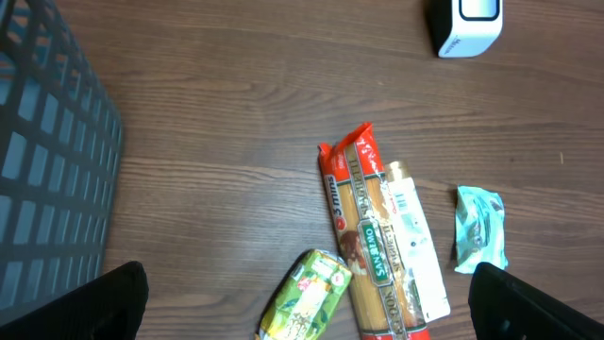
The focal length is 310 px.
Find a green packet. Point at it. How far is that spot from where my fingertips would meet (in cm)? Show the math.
Where the fingertips would meet: pixel (299, 279), depth ~ 9.5 cm
Green packet: pixel (296, 317), depth ~ 35.0 cm
Ahead = object depth - fingertip depth = 35.0 - 9.5 = 25.5 cm
Right of the fingertips ~ -0.6 cm
Down from the fingertips ~ 13.5 cm
Distance = sqrt(ahead**2 + right**2 + down**2) = sqrt(25.5**2 + (-0.6)**2 + 13.5**2) = 28.9 cm
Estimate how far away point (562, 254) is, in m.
0.46
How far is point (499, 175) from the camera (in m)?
0.48
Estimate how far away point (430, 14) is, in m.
0.52
